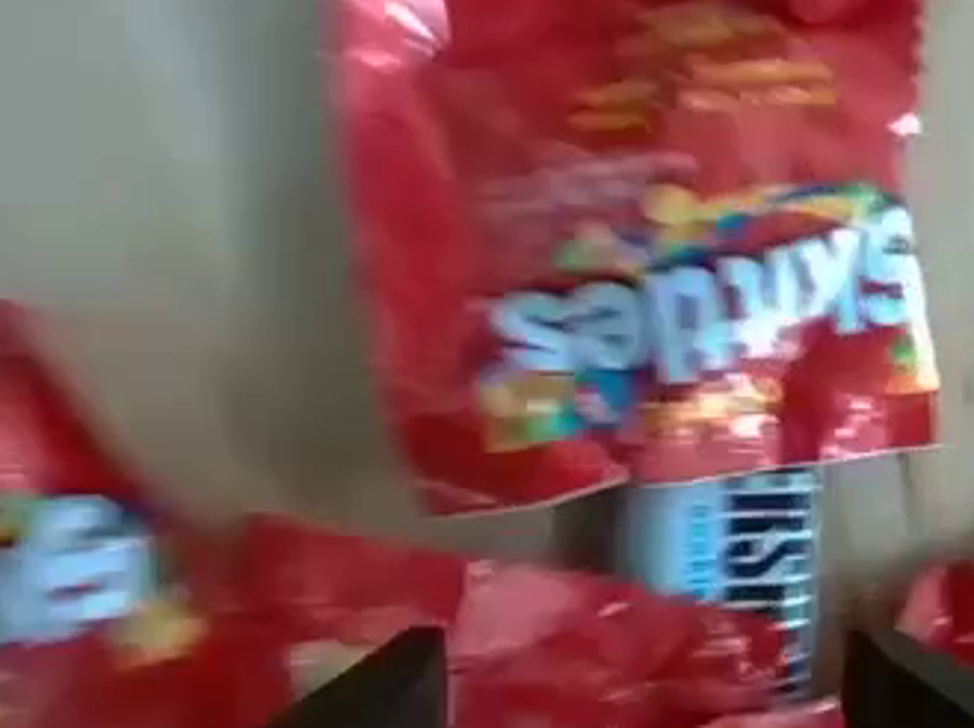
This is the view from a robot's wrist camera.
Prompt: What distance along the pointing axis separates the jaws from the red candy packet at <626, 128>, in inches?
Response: 1.2 inches

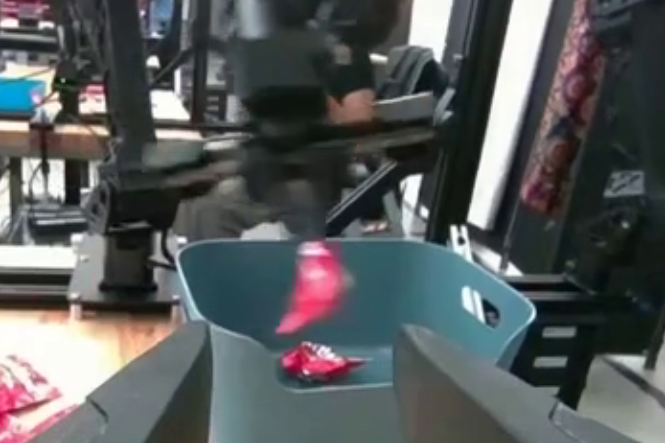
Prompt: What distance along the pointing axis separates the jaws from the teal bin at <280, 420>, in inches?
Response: 10.9 inches

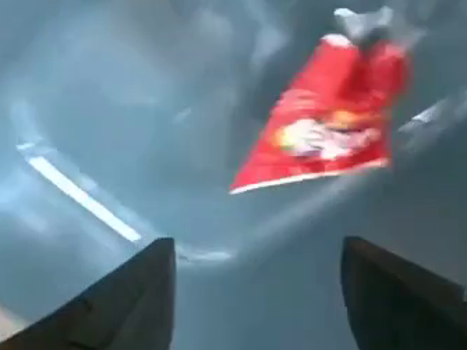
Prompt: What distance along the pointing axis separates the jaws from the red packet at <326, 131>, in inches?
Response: 3.3 inches

